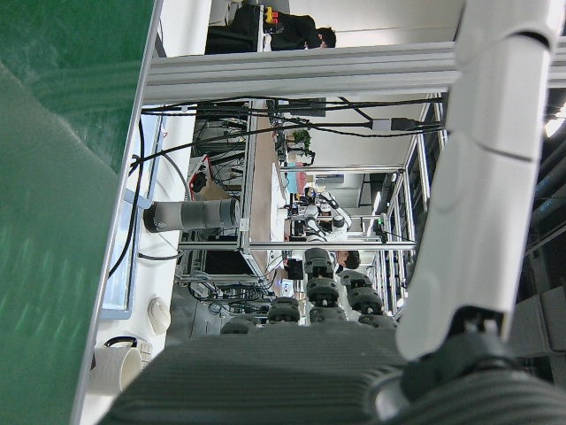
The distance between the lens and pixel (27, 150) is 0.235 m.
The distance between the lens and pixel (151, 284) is 1.033 m.
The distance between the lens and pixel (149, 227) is 1.016 m.
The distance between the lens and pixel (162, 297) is 1.106 m.
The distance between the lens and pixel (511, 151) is 0.066 m.
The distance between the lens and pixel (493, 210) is 0.065 m.
